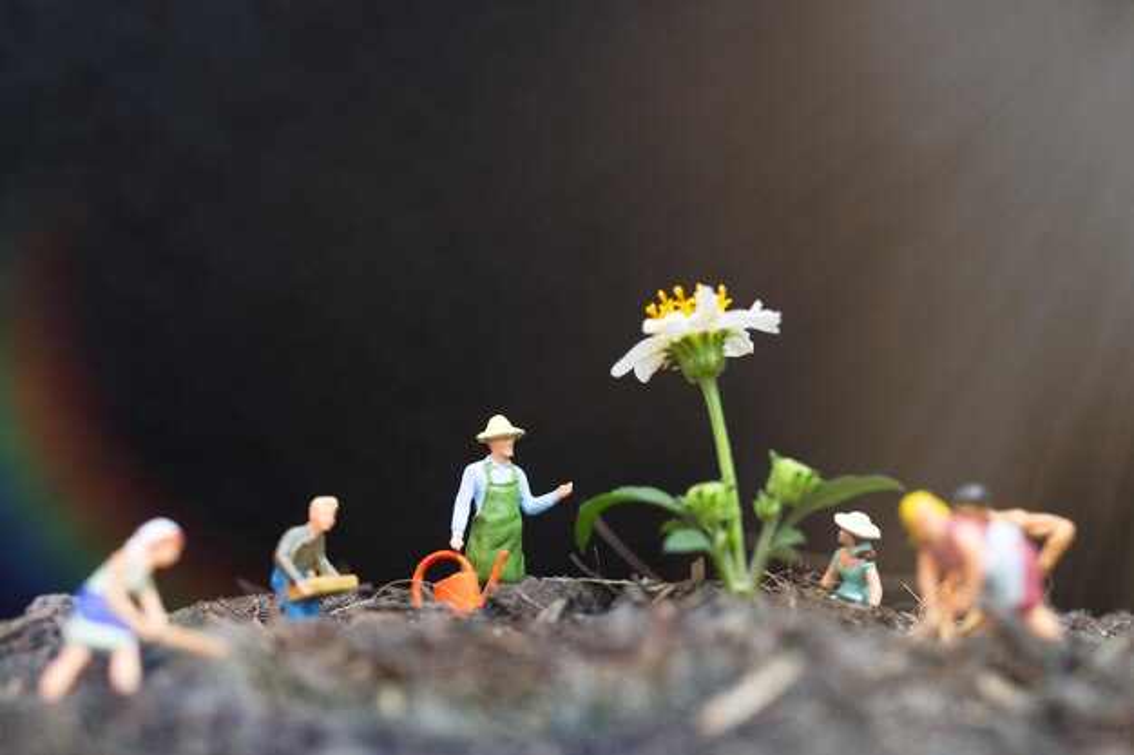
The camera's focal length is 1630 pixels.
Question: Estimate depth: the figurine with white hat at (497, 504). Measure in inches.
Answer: 7.7

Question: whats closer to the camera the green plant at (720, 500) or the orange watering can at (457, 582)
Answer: green plant

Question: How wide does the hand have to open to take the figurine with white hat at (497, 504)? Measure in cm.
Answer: 1.3

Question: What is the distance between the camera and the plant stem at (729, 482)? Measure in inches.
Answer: 6.2

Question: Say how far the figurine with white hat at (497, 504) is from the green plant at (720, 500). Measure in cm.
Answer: 4.9

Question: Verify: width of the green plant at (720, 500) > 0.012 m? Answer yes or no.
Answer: Yes

